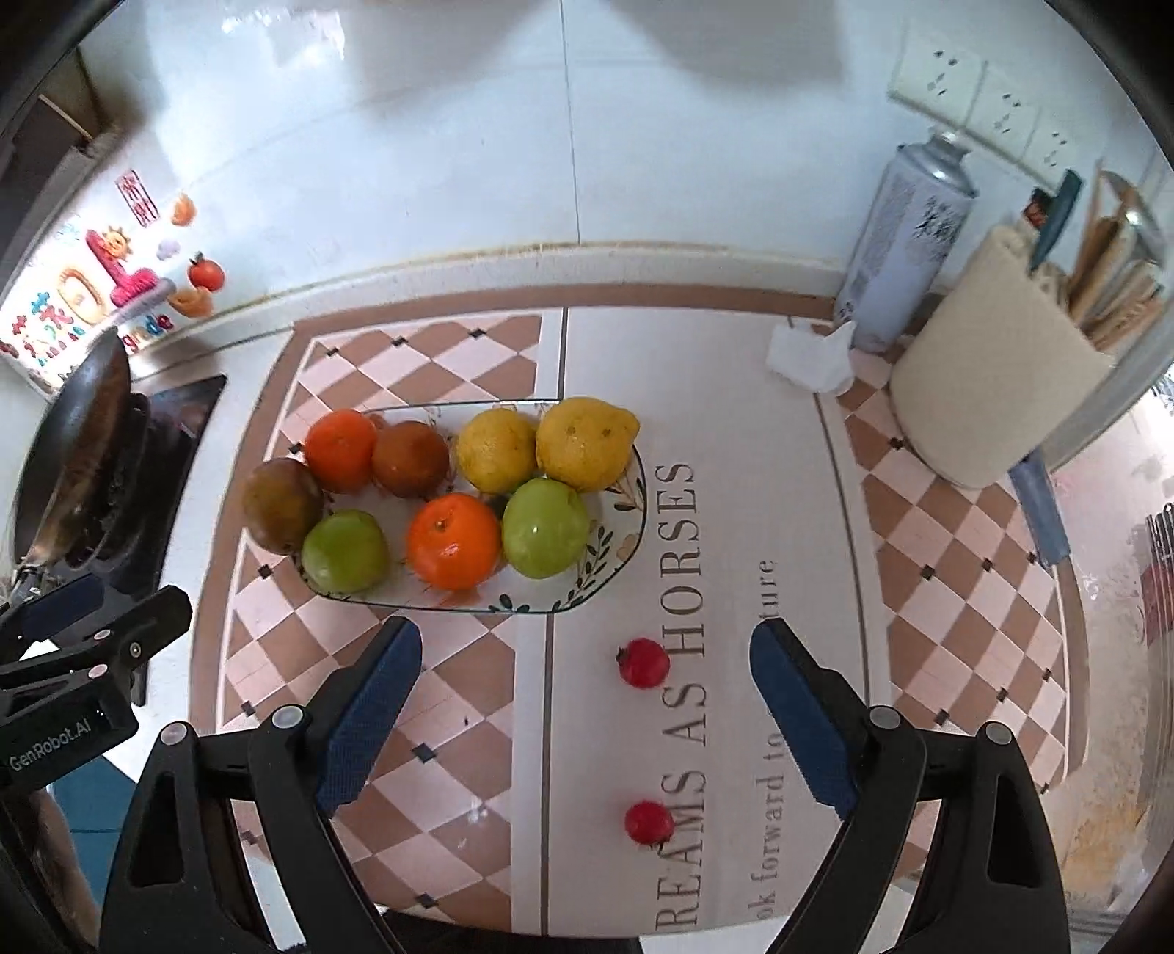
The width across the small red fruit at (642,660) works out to 3.1 centimetres.
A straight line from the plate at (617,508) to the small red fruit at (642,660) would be 10.4 centimetres long.
